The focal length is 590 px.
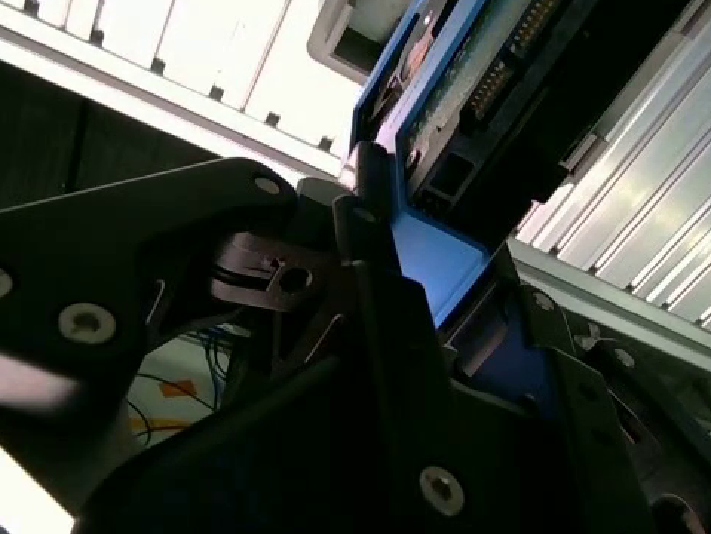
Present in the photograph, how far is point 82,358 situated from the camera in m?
0.067

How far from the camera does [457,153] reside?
13.2 centimetres

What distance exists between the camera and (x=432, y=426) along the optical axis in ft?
0.248

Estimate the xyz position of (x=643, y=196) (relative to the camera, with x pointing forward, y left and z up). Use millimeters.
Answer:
(429, -215, 53)

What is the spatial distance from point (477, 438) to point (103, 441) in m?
0.050

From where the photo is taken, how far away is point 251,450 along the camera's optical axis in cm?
6.9

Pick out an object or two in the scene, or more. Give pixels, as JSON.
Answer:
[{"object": "disk", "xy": [496, 31]}]

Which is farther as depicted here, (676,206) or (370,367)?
(676,206)

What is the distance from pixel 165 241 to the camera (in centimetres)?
9.1

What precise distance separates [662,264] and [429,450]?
0.459 metres

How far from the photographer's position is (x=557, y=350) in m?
0.106

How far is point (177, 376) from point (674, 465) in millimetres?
1470

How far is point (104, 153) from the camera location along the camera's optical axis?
1.279m

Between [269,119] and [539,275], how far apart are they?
24.3 centimetres

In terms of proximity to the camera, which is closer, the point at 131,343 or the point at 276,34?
the point at 131,343

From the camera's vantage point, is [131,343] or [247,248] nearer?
[131,343]

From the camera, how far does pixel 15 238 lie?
77mm

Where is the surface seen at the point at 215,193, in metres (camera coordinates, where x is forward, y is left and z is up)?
(0.102, 0.024, 0.013)
